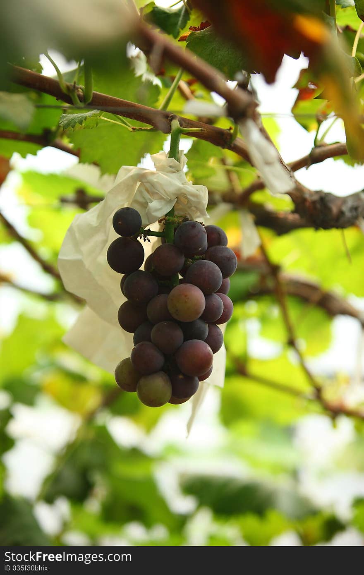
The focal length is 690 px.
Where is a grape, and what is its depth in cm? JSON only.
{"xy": [185, 302], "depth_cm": 42.7}
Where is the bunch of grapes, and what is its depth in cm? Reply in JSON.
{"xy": [171, 306], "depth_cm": 43.3}
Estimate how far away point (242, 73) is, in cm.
46.0
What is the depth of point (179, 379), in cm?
44.2
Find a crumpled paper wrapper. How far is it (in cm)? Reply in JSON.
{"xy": [106, 281], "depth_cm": 52.5}
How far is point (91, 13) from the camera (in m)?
0.336
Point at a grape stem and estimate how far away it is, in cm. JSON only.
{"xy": [171, 212], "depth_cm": 47.7}
